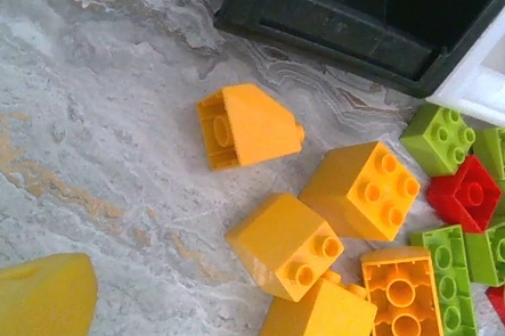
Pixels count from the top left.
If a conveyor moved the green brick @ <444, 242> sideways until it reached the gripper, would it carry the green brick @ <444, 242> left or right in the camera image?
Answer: Left
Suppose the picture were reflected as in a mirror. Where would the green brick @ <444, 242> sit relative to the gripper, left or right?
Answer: Left
